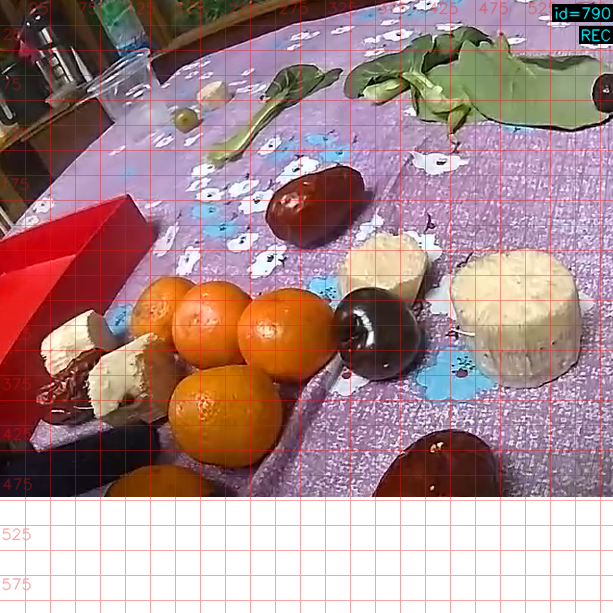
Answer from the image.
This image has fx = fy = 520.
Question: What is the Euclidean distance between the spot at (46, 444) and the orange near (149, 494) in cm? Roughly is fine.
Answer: about 12 centimeters

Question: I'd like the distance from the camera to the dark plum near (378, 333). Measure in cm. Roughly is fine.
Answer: about 15 centimeters

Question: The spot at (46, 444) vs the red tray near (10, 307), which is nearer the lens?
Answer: the spot at (46, 444)

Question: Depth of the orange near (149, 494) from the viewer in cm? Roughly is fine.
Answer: about 13 centimeters

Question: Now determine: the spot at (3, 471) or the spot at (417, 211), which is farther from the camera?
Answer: the spot at (417, 211)

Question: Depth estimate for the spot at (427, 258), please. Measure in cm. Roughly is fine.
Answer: about 20 centimeters

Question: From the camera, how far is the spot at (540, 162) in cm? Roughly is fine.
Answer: about 23 centimeters

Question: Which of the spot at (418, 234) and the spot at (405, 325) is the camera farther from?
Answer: the spot at (418, 234)

